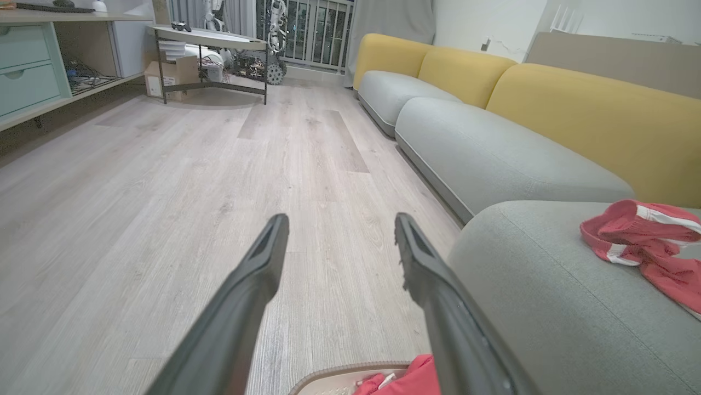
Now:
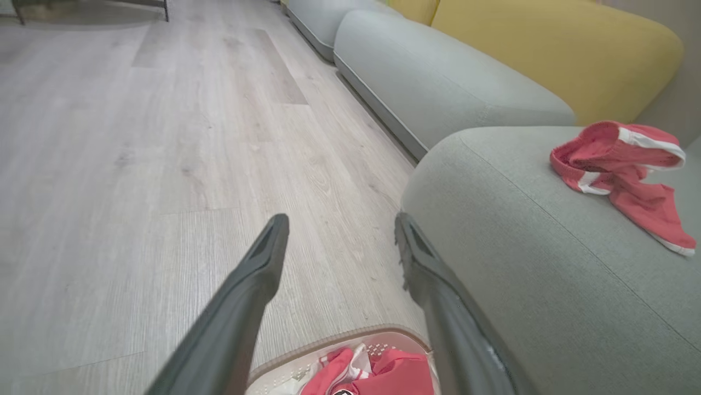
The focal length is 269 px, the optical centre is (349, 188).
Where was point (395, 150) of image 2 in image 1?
[447, 217]
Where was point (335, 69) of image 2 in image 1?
[395, 143]
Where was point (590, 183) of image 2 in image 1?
[619, 254]
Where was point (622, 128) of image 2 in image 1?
[640, 206]
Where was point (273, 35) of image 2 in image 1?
[345, 115]
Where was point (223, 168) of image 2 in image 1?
[297, 220]
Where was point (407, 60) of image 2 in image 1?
[459, 139]
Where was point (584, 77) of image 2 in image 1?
[641, 156]
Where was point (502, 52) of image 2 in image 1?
[556, 132]
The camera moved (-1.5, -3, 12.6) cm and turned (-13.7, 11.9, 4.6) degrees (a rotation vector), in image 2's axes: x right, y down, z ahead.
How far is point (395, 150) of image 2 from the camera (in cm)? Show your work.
Match in image 1: (447, 217)
Lens distortion: small
Without the rotation = (447, 217) rotated by (13.7, -11.9, -4.6) degrees = (387, 147)
Shift in x = 387 − 395 = -8 px, too small to triangulate
Estimated depth ≈ 110.6 cm
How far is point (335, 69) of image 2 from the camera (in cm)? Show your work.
Match in image 1: (395, 143)
Lens distortion: small
Without the rotation = (395, 143) rotated by (13.7, -11.9, -4.6) degrees = (333, 72)
Shift in y = 72 − 69 = 3 px, too small to triangulate
Estimated depth ≈ 169.6 cm
